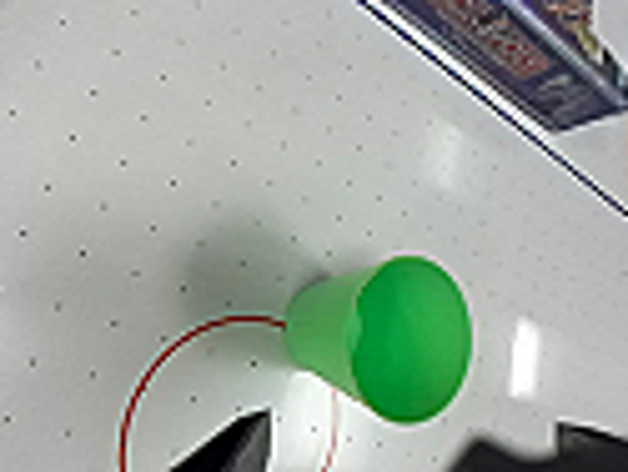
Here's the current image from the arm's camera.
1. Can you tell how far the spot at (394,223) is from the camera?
Approx. 32.0 cm.
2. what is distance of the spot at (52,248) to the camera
Approx. 21.8 cm.
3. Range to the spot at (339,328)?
Approx. 20.3 cm.
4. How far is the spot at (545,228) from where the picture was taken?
Approx. 41.6 cm.
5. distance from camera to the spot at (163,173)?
Approx. 24.6 cm.
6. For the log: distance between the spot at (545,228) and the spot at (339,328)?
Approx. 29.9 cm.
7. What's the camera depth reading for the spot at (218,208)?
Approx. 25.8 cm.
